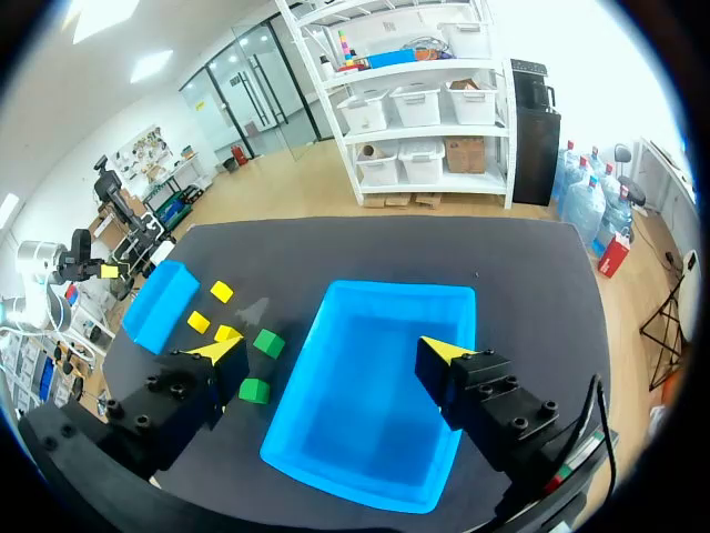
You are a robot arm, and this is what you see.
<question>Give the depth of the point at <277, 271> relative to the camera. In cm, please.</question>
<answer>about 45.4 centimeters</answer>
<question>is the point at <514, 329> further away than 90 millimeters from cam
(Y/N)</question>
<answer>Y</answer>
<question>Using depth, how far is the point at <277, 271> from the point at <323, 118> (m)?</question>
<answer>about 3.282 meters</answer>
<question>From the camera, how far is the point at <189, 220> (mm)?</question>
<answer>about 3260 millimeters</answer>
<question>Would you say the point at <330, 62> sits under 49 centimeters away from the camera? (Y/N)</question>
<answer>N</answer>
